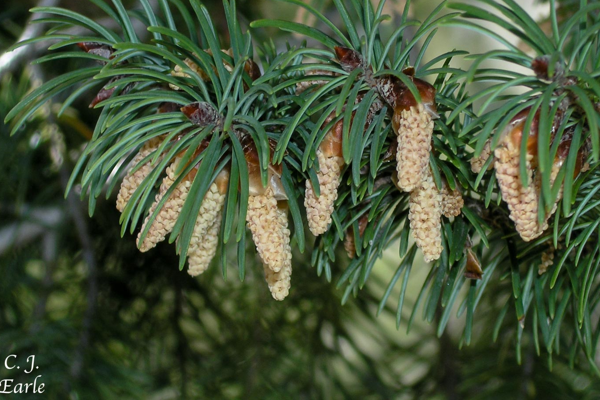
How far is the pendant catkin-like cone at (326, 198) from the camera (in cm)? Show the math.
Opposite edges: (330, 156), (315, 236)
Actual size ≈ 2.0 cm
Size in the image = sqrt((330 - 315)^2 + (236 - 156)^2) = 81 px
Focal length ≈ 1740 px
Depth = focal length * actual size / size in the image = 1740 * 2.0 / 81 = 43.0 cm
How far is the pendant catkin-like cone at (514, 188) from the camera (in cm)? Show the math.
Opposite edges: (508, 140), (530, 240)
Actual size ≈ 2.4 cm
Size in the image = sqrt((530 - 508)^2 + (240 - 140)^2) = 102 px
Depth = focal length * actual size / size in the image = 1740 * 2.4 / 102 = 40.9 cm
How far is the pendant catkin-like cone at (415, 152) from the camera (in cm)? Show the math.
Opposite edges: (419, 103), (408, 191)
Actual size ≈ 2.1 cm
Size in the image = sqrt((419 - 408)^2 + (191 - 103)^2) = 89 px
Depth = focal length * actual size / size in the image = 1740 * 2.1 / 89 = 41.1 cm
